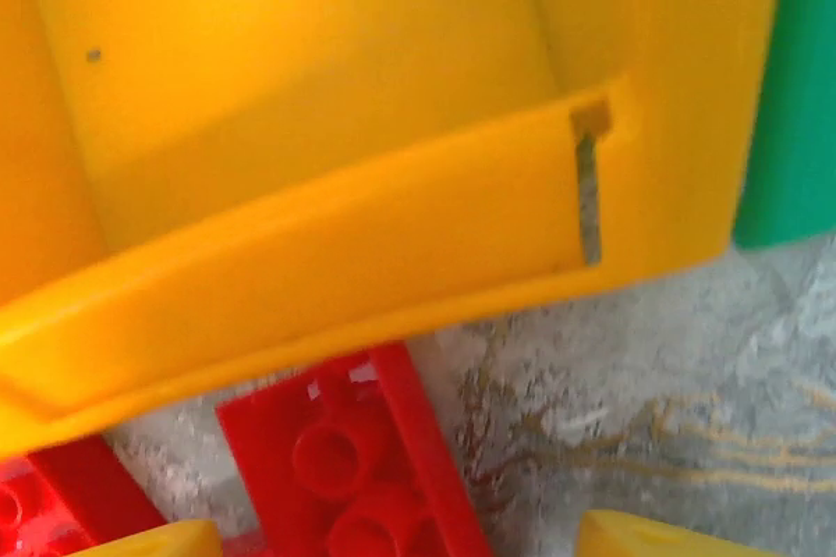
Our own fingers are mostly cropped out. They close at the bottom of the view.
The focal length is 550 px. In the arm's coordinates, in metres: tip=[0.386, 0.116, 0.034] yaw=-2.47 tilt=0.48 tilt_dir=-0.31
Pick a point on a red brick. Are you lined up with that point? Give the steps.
Red brick: at (362, 515)
Where the gripper would land: (398, 540)
Gap right in the image ≈ -0.005 m
Gap up in the image ≈ 0.004 m
Image right, in the arm's axes = (cos(yaw), sin(yaw)) = (cos(-2.47), sin(-2.47)) = (-0.783, -0.622)
Image up, in the arm's axes = (-sin(yaw), cos(yaw)) = (0.622, -0.783)
Move = gap right × image right + gap up × image up = -0.005 × (-0.783, -0.622) + 0.004 × (0.622, -0.783) = (0.006, 0.000) m
Goal = tip + move = (0.386, 0.116) + (0.006, 0.000) = (0.392, 0.116) m
Length of the move = √(0.006² + 0.000²) = 0.006 m
Lined up (within 0.02 m)? 0.006 < 0.02, so yes
